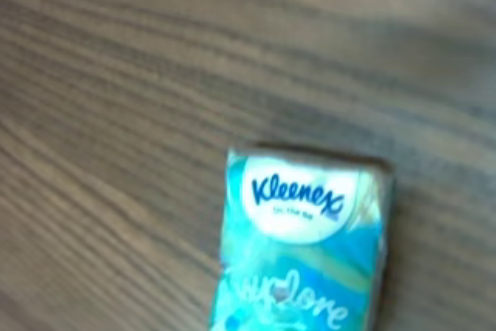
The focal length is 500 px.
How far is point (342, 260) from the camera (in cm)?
14.4
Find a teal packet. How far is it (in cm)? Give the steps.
Location: (303, 251)
Opposite edges: (223, 266), (378, 283)
Apparent size = sqrt((378 - 223)**2 + (283 - 266)**2) = 156 px
True size ~ 4.7 cm
Distance from the camera = focal length * true size / apparent size = 500 * 4.7 / 156 = 15.1 cm
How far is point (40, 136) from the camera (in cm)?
21.1
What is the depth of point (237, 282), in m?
0.153
